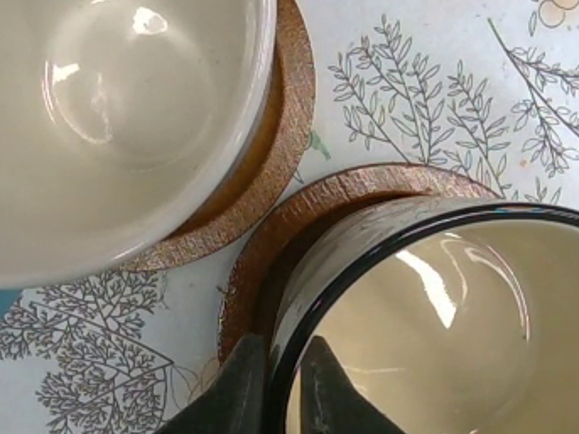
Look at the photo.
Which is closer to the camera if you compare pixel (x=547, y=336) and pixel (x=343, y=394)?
pixel (x=343, y=394)
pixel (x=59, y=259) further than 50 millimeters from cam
yes
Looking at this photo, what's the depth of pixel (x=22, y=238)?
roughly 116 millimeters
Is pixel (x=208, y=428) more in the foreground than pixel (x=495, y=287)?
yes
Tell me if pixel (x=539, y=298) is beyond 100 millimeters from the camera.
yes
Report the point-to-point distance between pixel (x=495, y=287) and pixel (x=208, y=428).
roughly 126 millimeters
